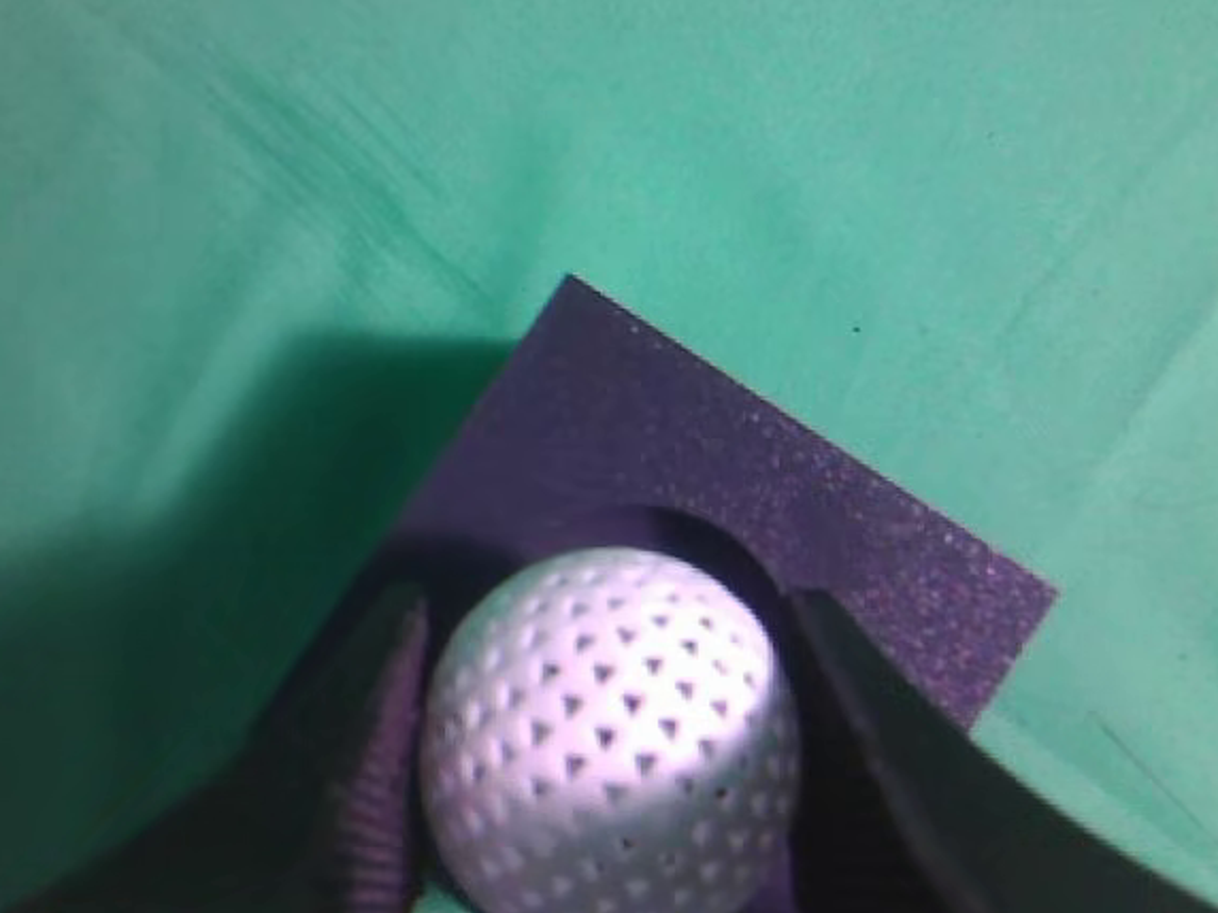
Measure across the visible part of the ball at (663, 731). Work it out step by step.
True size ≈ 3.6 cm
Endpoints: (422, 731), (797, 731)
Size in pixels = 797 − 422 = 375 px
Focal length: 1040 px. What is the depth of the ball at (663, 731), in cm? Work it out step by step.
Distance from the camera = focal length × true size ÷ size in pixels = 1040 × 3.6 ÷ 375 = 10.0 cm
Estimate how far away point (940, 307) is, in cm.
23.9
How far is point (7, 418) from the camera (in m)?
0.269
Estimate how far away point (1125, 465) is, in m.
0.226
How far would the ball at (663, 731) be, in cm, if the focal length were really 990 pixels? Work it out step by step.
Distance from the camera = focal length × true size ÷ size in pixels = 990 × 3.6 ÷ 375 = 9.5 cm
